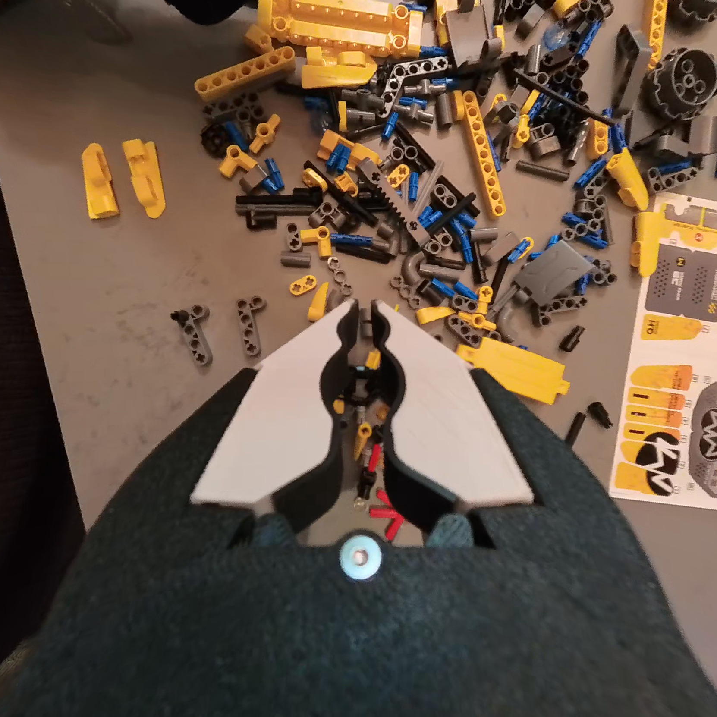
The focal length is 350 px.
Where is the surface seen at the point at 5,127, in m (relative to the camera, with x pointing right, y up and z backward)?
(-0.183, 0.121, -0.180)

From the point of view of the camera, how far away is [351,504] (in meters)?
0.208

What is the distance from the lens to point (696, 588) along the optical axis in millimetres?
224

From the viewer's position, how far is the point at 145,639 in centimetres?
4.7

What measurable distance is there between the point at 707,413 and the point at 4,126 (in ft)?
1.429

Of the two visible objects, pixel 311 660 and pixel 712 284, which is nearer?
pixel 311 660

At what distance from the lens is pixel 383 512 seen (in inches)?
8.06

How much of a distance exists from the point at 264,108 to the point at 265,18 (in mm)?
43

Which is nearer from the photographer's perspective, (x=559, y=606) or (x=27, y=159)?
(x=559, y=606)

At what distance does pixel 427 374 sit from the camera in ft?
0.310

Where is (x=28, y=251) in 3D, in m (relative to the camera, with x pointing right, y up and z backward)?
(-0.173, 0.057, -0.186)

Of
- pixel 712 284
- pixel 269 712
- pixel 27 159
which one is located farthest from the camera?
pixel 712 284

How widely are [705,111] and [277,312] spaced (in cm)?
29.0

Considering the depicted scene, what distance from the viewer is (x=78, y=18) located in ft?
0.566

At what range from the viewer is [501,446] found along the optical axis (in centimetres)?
7.5

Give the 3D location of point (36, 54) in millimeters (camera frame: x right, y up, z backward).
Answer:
(-167, 159, -178)

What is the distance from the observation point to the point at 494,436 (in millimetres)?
77

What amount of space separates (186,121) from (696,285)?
31.7 cm

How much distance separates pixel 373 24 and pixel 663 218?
0.207m

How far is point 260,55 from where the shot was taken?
176 millimetres

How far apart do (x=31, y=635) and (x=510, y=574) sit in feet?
1.322

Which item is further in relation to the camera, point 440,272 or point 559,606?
point 440,272

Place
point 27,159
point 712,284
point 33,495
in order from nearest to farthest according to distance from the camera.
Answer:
point 27,159 < point 712,284 < point 33,495
